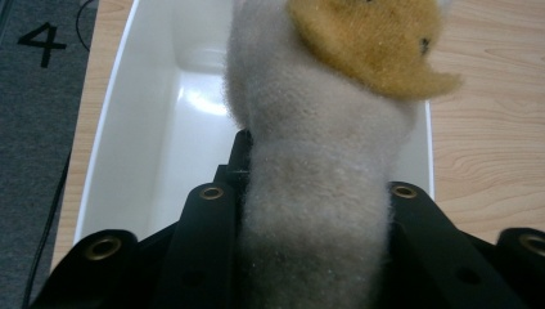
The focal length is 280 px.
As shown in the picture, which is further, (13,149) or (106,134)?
(13,149)

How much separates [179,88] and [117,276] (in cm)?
23.1

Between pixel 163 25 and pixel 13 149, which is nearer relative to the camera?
pixel 163 25

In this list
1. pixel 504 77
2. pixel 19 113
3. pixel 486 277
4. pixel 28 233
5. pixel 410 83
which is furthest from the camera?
pixel 19 113

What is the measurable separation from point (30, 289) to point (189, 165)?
0.984 meters

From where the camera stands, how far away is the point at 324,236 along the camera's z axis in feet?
0.210

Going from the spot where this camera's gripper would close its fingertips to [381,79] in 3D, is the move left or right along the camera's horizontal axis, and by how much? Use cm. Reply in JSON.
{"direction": "right", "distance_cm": 2.0}

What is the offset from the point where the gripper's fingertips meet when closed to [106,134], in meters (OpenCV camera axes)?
(-0.105, -0.013, 0.047)

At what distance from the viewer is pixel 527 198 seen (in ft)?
0.970

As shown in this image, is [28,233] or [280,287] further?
[28,233]

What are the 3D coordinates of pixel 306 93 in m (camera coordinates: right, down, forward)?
(0.009, -0.016, 0.074)

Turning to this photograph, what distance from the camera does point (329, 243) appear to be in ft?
0.210

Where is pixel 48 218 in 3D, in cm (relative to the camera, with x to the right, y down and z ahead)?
(-73.0, 20.6, 89.9)

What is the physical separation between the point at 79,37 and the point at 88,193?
3.850 ft

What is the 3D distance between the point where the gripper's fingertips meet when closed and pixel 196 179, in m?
0.159

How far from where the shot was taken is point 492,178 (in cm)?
29.5

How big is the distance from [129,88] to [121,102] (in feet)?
0.043

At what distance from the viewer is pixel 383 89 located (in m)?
0.077

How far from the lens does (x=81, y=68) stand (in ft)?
3.316

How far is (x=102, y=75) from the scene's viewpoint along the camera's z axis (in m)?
0.254

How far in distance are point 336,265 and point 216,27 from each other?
0.248 meters

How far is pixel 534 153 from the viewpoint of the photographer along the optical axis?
30.8 cm

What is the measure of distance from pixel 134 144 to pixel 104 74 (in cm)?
10.2

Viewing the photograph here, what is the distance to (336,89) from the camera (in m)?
0.074

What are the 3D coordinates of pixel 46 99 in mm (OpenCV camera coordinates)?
(-793, -193, 971)

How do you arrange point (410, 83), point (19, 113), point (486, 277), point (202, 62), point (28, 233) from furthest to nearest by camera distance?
point (19, 113)
point (28, 233)
point (202, 62)
point (410, 83)
point (486, 277)

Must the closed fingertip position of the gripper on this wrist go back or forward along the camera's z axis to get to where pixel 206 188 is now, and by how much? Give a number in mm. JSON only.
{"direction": "back", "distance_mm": 28}
